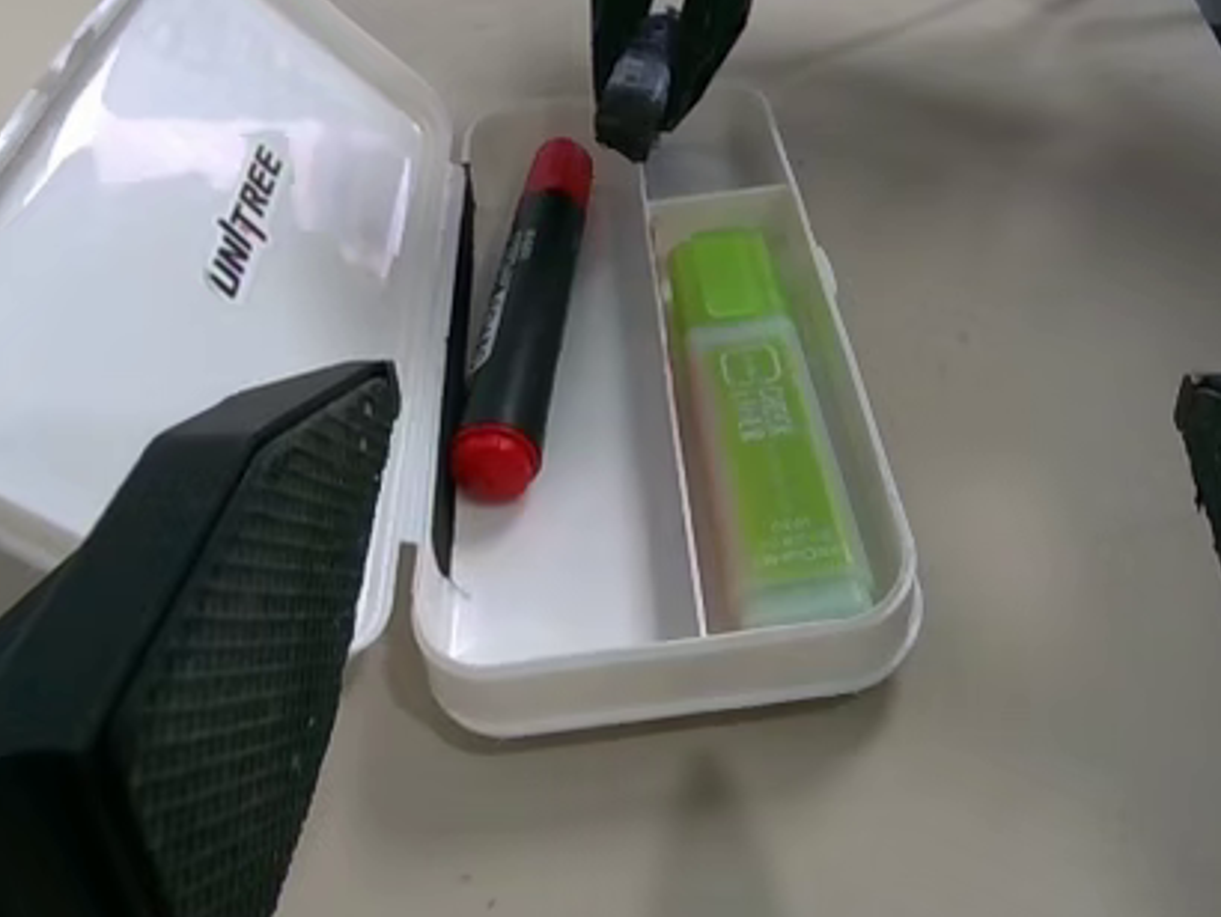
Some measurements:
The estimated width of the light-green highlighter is 2.8 cm.
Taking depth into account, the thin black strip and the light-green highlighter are 7.7 cm apart.
